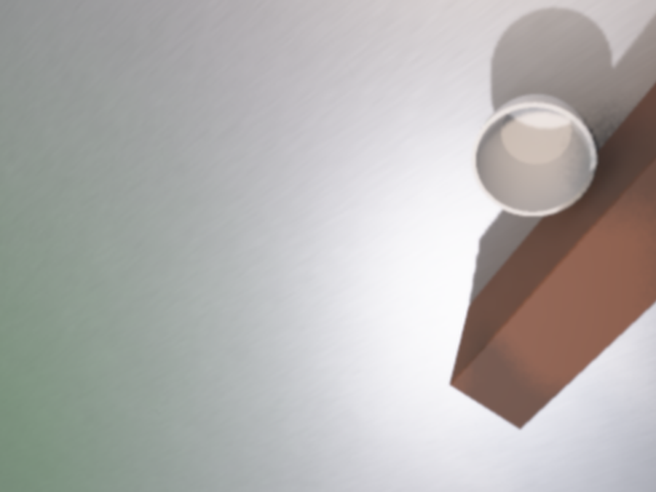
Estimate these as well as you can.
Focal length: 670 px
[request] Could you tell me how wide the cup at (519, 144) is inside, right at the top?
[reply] ~5 centimetres
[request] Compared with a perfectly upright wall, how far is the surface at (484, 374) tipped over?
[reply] ~90 deg
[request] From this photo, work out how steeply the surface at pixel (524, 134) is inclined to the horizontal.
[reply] ~0 deg
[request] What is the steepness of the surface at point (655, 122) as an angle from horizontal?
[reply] ~90 deg
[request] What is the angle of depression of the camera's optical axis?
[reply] ~55 deg
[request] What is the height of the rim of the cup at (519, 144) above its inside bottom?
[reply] ~4 centimetres
